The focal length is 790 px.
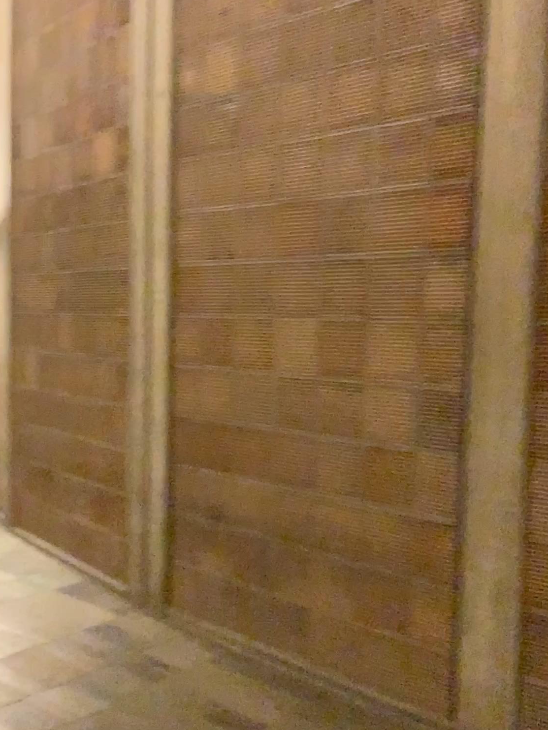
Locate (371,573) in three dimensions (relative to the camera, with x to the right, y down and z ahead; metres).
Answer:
(0.40, 0.85, 3.18)

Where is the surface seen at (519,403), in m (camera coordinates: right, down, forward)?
(0.86, 0.13, 2.73)

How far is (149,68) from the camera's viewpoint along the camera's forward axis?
4.06 m

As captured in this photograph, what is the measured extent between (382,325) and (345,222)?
1.52 ft

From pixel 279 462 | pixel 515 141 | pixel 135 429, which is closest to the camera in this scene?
pixel 515 141

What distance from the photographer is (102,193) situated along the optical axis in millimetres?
4523

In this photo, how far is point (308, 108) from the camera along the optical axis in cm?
335

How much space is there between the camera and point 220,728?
293 centimetres

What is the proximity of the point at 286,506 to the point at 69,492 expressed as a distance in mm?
1954

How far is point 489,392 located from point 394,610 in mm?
980

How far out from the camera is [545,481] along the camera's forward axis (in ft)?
8.81

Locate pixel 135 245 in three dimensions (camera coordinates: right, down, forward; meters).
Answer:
(-0.72, -0.62, 4.13)

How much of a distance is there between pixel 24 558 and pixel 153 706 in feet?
6.99

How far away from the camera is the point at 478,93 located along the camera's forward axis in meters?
2.81

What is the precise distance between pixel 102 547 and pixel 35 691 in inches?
55.2

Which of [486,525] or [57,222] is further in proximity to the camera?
[57,222]

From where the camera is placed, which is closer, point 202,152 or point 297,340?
point 297,340

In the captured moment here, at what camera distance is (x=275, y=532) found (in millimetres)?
3532

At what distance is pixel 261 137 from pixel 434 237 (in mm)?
1034

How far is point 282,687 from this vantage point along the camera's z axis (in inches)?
129

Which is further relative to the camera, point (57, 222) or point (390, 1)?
point (57, 222)

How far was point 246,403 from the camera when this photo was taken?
3.63 meters

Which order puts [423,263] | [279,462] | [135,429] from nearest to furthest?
[423,263], [279,462], [135,429]
